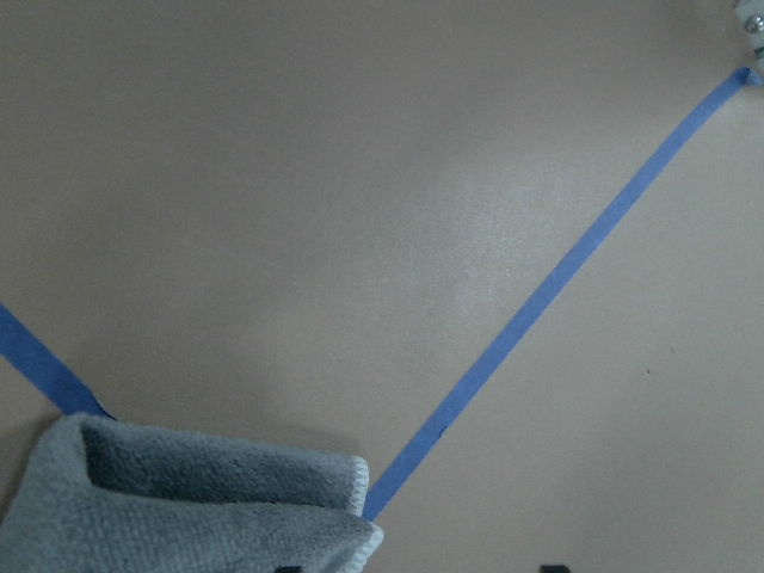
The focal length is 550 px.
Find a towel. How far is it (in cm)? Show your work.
Pixel: (125, 498)
Endpoints: (18, 493), (364, 493)
Apparent size = 364 - 18 = 346 px
True size ~ 10.6 cm
Depth = focal length * true size / apparent size = 550 * 10.6 / 346 = 16.8 cm
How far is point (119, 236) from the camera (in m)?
0.183
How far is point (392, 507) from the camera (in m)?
0.221
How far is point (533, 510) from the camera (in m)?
0.250
